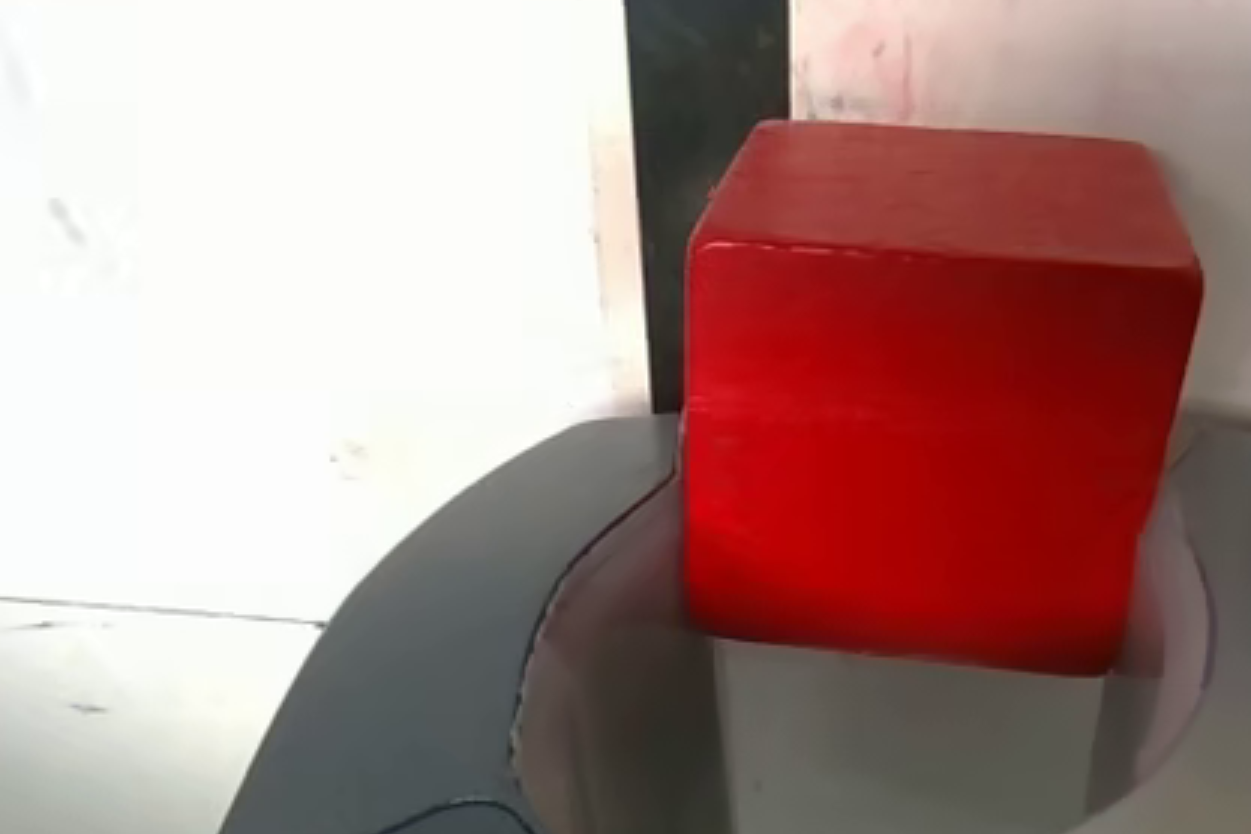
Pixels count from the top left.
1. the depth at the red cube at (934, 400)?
It's 10 centimetres away.
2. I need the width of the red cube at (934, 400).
4 centimetres or so.
